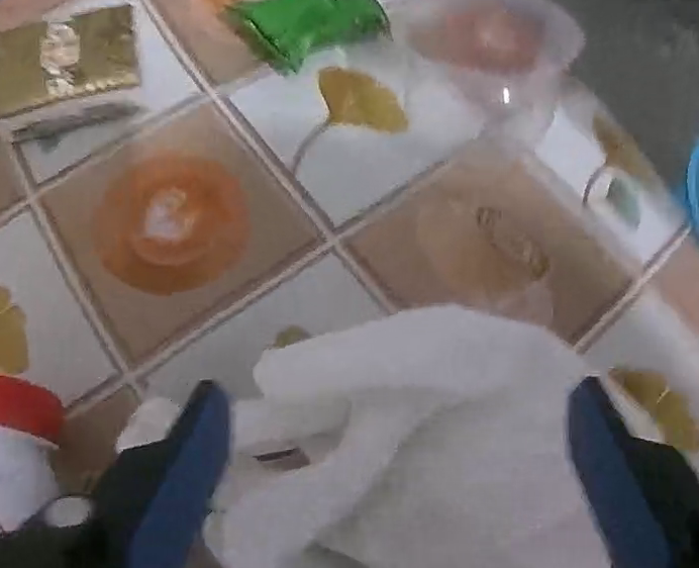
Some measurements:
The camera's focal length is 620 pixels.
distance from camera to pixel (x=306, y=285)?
0.250 m
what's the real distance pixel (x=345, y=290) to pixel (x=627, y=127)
0.844 m
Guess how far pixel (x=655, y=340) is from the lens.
0.249 m
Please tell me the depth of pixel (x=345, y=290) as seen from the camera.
0.251 m
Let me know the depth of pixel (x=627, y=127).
0.915 m
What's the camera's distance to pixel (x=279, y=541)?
0.145 m
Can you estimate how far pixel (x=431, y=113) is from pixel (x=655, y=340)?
0.150 m
